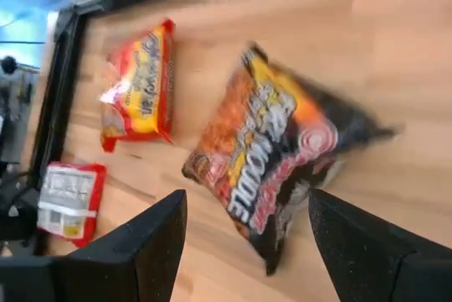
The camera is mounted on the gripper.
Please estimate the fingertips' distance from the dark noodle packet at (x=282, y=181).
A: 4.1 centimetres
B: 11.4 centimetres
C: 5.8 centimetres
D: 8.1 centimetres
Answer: D
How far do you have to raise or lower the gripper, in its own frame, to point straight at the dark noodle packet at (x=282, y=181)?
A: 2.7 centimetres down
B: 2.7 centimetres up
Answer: A
